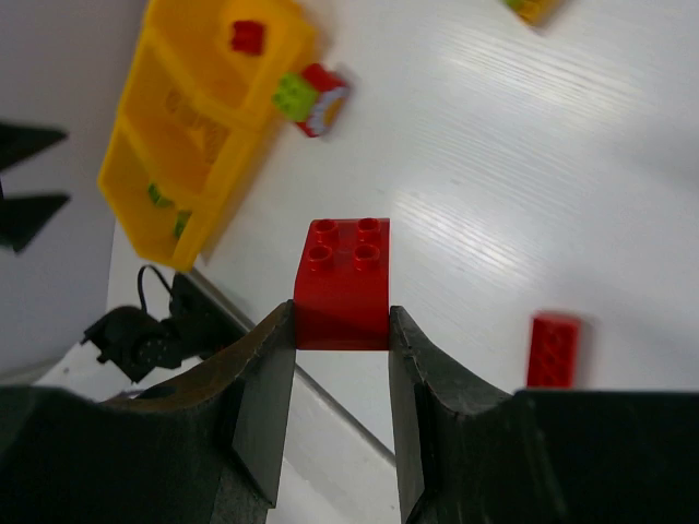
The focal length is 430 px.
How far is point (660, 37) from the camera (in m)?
0.26
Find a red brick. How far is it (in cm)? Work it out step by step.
Position in the image: (342, 284)
Edge pixels: (295, 284), (388, 285)
Size in pixels = √((388 - 295)² + (285 - 284)²) = 93 px
Actual size ≈ 3.1 cm
Distance from the camera = focal length × actual size / size in pixels = 430 × 3.1 / 93 = 14.3 cm
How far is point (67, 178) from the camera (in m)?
0.65
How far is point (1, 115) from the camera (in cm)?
55.5
